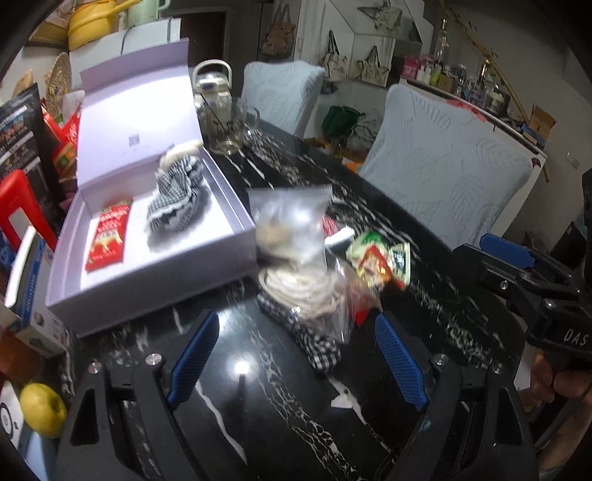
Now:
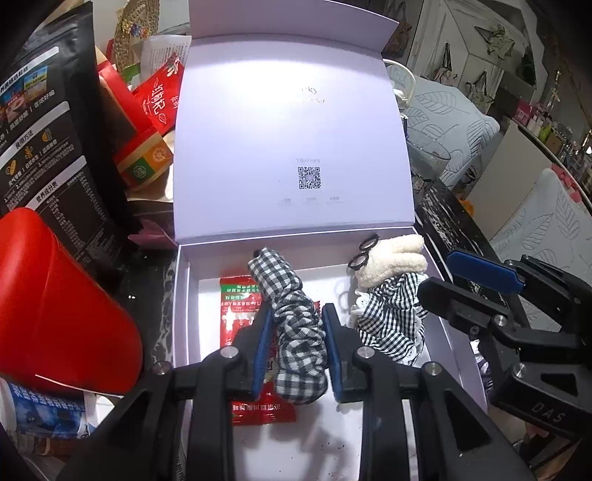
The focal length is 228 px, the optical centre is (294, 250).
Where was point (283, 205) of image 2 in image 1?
[122, 156]
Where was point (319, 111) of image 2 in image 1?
[141, 109]
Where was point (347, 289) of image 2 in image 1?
hidden
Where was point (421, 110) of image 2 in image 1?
[274, 89]
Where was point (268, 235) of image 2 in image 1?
[116, 172]
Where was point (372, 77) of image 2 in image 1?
[175, 79]
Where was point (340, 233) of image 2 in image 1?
[151, 161]
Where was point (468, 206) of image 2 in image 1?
hidden
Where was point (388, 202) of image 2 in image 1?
[180, 138]
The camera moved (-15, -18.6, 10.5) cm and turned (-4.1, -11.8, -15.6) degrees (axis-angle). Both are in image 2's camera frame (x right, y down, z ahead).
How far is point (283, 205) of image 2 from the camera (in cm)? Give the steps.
Same point in image 1: (122, 156)
Lens distortion: too large to triangulate
Depth by eye ≈ 17.8 cm
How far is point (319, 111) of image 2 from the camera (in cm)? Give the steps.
Same point in image 1: (141, 109)
Lens distortion: too large to triangulate
Depth by eye ≈ 17.8 cm
